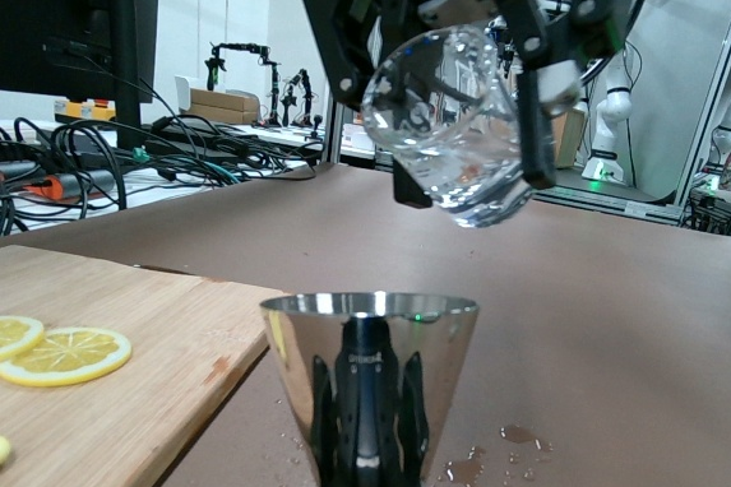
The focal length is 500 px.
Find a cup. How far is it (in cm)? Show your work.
Location: (438, 103)
Opposite edges: (415, 38), (474, 227)
Span in pixels = sqrt((474 - 415)**2 + (227 - 38)**2) = 198 px
Real span ~ 9.0 cm
Depth = focal length * real span / span in pixels = 500 * 9.0 / 198 = 22.7 cm
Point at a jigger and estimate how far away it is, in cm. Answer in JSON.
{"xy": [370, 361], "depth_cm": 9.5}
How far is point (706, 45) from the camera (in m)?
1.903
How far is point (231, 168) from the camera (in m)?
0.970
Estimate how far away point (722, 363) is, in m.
0.448
